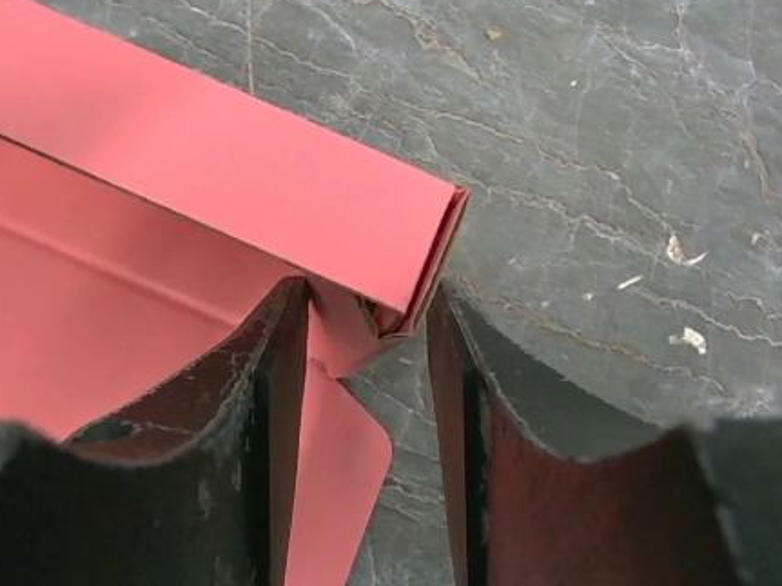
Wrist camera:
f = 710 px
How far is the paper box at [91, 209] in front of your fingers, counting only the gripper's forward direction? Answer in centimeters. 3.4 cm
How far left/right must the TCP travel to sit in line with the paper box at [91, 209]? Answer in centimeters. 6.9 cm left
